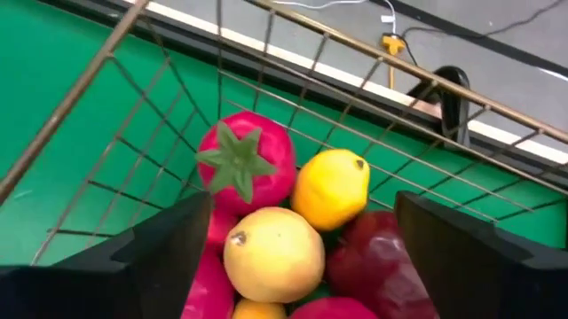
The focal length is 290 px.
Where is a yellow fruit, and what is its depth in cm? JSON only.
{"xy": [332, 184], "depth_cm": 17.9}
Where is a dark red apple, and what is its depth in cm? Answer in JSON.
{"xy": [371, 275], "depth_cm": 16.6}
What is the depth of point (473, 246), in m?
0.069
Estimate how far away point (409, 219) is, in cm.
9.7
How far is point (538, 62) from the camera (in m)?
1.443
